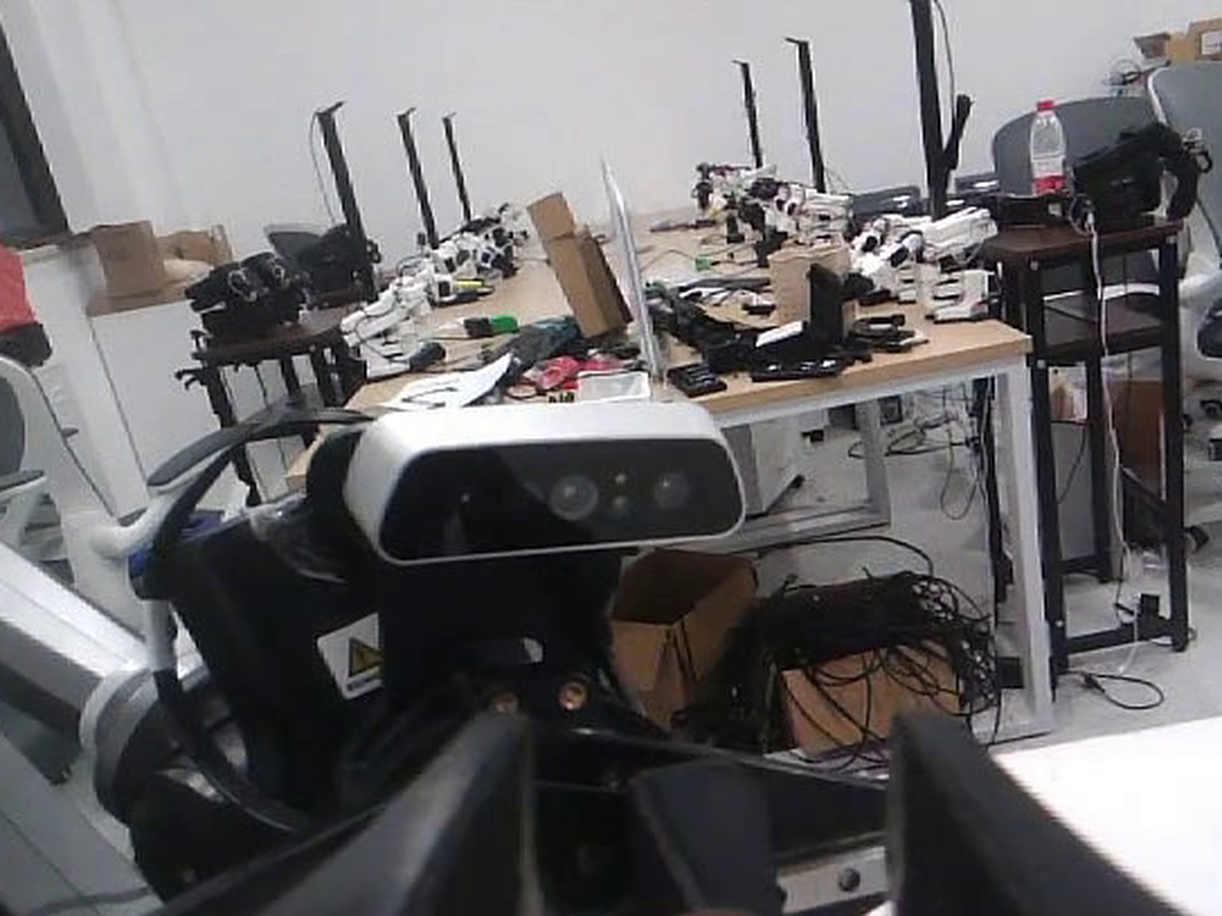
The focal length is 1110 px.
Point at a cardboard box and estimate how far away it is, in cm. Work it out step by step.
Location: (831, 698)
Opposite edges: (786, 717), (955, 678)
Apparent size = √((955 − 786)² + (717 − 678)²) = 173 px
Actual size ≈ 31.4 cm
Depth = focal length × actual size / apparent size = 1110 × 31.4 / 173 = 201.5 cm
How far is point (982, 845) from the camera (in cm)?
9.0
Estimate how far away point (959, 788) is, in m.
0.099
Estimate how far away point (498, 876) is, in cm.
10.3
